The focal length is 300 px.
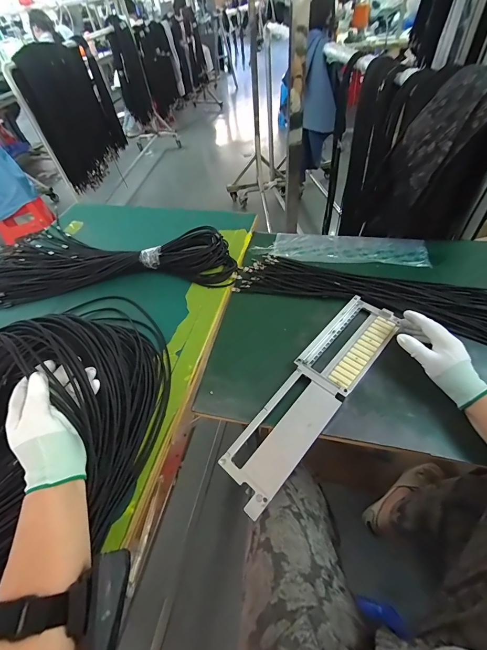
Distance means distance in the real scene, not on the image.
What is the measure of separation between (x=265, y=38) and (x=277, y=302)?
1898 millimetres

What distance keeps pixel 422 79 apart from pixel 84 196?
2.139m

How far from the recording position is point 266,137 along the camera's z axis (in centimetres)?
201.1

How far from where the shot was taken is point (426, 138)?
23.31 inches

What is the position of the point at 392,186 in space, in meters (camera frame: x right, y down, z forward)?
(0.345, -0.320, 0.688)

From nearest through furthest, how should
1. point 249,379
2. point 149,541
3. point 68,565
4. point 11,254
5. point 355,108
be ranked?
point 68,565 → point 249,379 → point 149,541 → point 11,254 → point 355,108

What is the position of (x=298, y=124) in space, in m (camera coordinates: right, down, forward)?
(0.151, -0.554, 0.822)

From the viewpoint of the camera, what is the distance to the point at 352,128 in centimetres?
98.2

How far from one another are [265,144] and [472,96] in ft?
5.709

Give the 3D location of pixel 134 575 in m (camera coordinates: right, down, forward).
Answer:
(-0.226, 0.520, 0.618)

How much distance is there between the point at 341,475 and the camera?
84.6 cm

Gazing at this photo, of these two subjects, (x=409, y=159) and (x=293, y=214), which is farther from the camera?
(x=293, y=214)

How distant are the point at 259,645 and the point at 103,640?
28.5 cm

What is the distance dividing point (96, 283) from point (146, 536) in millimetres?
575

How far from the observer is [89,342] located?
39.6 centimetres

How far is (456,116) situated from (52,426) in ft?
2.648

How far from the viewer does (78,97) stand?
203.4cm

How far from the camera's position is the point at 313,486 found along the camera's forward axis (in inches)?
22.38

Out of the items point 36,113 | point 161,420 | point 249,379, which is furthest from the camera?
point 36,113

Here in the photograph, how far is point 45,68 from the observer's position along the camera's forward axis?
178.0 cm

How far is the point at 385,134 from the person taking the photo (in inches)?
33.90

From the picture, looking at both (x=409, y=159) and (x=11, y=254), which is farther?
(x=11, y=254)

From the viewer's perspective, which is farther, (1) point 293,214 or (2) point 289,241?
(1) point 293,214
